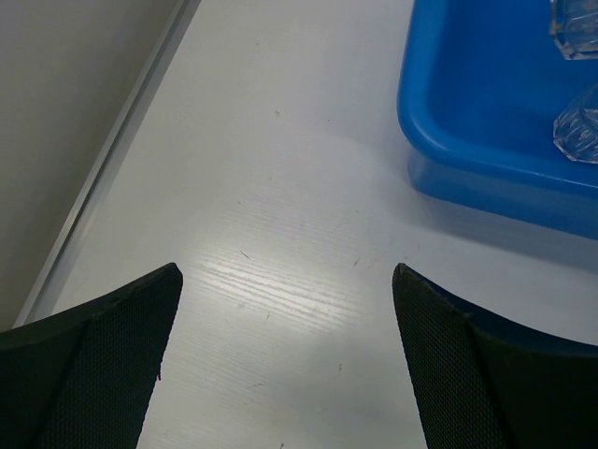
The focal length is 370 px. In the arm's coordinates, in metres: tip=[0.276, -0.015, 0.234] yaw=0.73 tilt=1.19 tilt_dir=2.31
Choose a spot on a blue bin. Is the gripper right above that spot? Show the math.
Blue bin: at (487, 79)
Where the gripper would land: (301, 314)
Offset right in the picture ≈ 0.211 m
Offset up in the picture ≈ 0.260 m
Picture right, in the arm's axes = (cos(yaw), sin(yaw)) = (cos(0.73), sin(0.73)) = (0.745, 0.667)
Picture up, in the arm's axes = (-sin(yaw), cos(yaw)) = (-0.667, 0.745)
Move = offset right × picture right + offset up × picture up = 0.211 × (0.745, 0.667) + 0.260 × (-0.667, 0.745) = (-0.016, 0.334) m
Target = tip + move = (0.276, -0.015) + (-0.016, 0.334) = (0.260, 0.319) m
Distance to move = √((-0.016)² + 0.334²) = 0.334 m
Lined up (within 0.02 m)? 0.334 ≥ 0.02, so no
